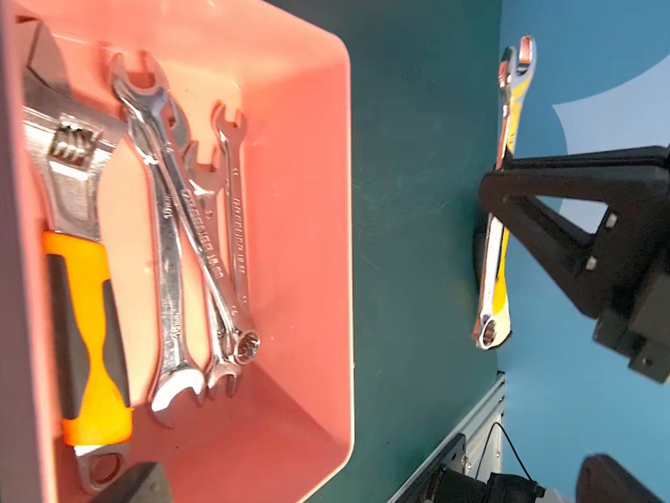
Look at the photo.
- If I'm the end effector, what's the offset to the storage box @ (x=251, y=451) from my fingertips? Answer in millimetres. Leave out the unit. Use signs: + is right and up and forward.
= -75, -145, 100
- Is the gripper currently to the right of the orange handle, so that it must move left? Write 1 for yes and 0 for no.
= 1
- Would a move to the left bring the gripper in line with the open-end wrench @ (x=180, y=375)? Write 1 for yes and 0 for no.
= 1
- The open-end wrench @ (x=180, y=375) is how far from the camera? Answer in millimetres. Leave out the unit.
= 242
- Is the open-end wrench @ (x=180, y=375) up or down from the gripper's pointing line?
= down
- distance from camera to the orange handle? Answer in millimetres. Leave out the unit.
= 194
